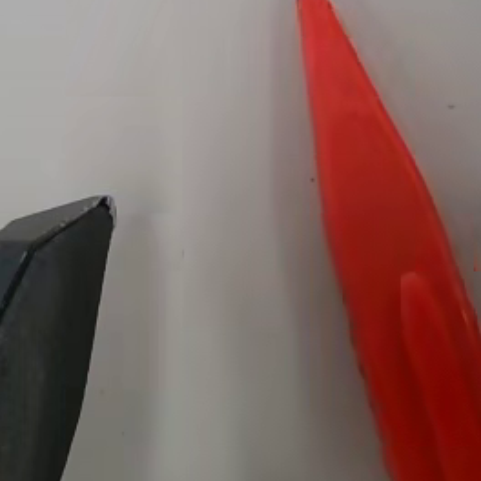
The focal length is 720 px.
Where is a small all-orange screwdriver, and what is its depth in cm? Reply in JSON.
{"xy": [390, 241], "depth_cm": 10.6}
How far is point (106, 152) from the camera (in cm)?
12.4
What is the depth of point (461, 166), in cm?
11.7
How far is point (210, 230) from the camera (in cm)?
11.5
